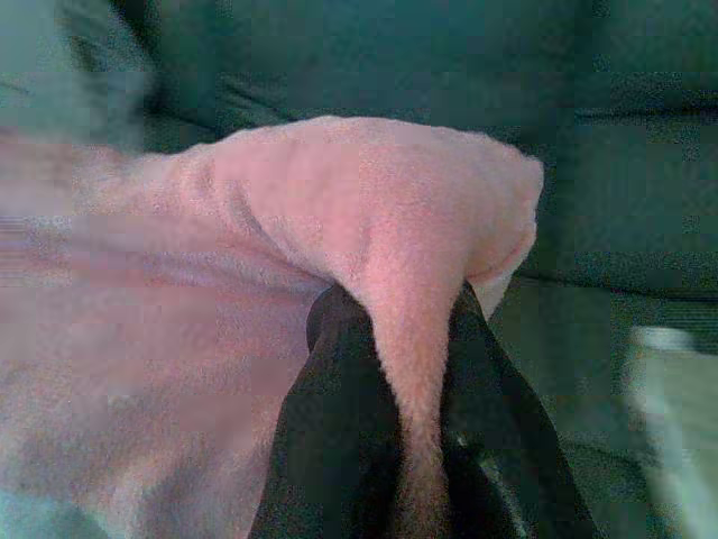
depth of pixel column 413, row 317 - 6.3 cm
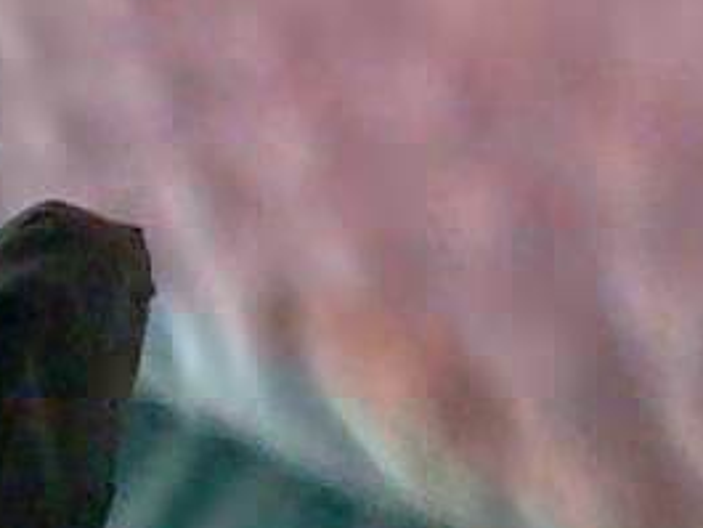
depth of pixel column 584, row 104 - 17.4 cm
